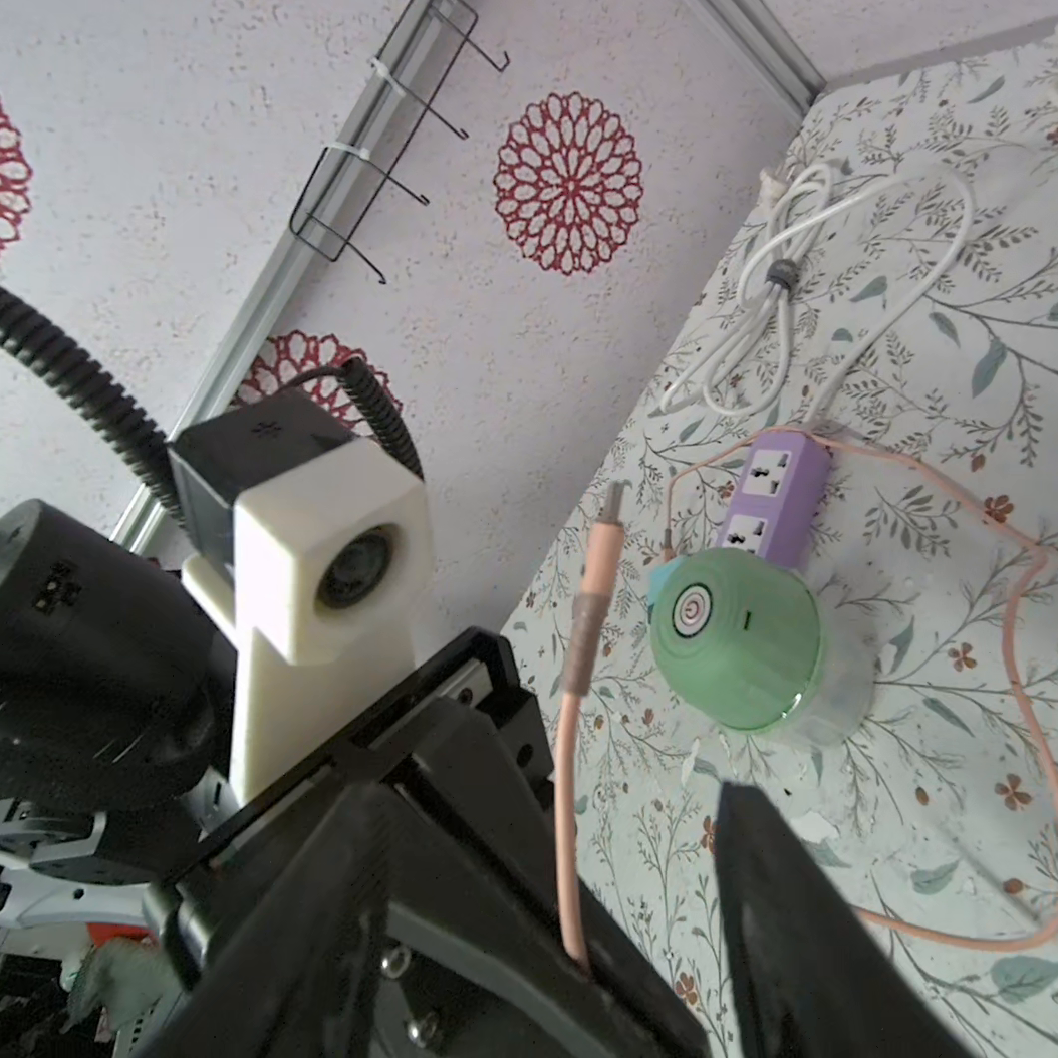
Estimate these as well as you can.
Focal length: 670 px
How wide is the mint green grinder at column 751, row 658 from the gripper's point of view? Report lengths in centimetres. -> roughly 8.3 cm
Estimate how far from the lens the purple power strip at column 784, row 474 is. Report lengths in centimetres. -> roughly 47.2 cm
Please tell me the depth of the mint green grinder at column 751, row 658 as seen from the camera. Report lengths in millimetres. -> roughly 338 mm
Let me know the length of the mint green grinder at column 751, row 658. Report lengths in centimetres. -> roughly 12.9 cm
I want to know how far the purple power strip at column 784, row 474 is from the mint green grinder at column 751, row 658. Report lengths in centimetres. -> roughly 16.9 cm
